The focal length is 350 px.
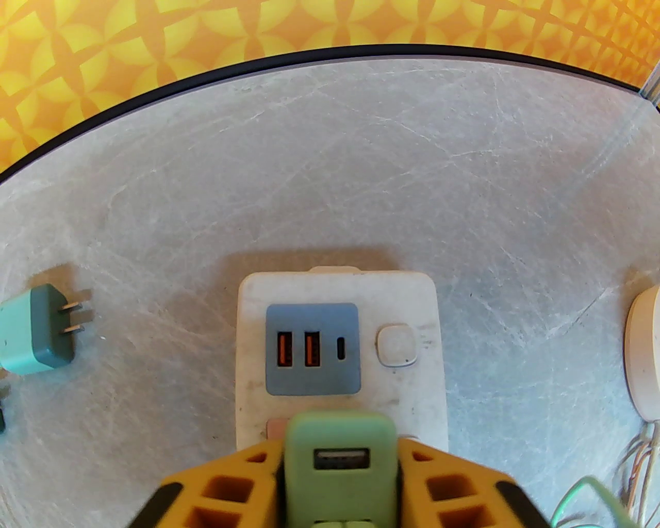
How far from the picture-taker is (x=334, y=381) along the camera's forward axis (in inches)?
4.60

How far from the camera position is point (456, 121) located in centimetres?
21.1

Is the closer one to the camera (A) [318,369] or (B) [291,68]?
(A) [318,369]

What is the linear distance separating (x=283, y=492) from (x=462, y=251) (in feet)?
0.478

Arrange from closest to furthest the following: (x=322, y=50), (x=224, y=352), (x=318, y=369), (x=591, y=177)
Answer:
(x=318, y=369) < (x=224, y=352) < (x=591, y=177) < (x=322, y=50)

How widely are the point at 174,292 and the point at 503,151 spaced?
0.729ft

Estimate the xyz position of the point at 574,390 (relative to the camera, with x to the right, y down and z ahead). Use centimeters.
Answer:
(13.6, 6.4, 14.6)

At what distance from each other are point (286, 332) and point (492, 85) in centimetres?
26.4

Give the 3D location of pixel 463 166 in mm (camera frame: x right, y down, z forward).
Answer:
(84, -68, 195)

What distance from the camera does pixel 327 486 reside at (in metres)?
0.066

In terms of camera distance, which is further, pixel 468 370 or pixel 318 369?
pixel 468 370

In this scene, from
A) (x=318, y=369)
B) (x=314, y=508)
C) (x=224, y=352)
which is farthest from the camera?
(x=224, y=352)

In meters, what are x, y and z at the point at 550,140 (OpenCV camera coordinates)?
(0.176, -0.107, 0.214)

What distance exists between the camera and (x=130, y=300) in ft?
0.513

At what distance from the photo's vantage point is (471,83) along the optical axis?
9.14 inches

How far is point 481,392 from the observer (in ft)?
0.480

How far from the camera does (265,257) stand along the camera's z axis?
16.8 centimetres

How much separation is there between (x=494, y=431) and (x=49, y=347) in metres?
0.221

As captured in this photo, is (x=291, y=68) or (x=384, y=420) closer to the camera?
(x=384, y=420)

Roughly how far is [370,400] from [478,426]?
0.221 ft

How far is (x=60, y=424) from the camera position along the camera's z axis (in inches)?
5.04

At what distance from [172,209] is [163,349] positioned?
0.078m

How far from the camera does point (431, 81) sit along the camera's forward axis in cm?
22.8
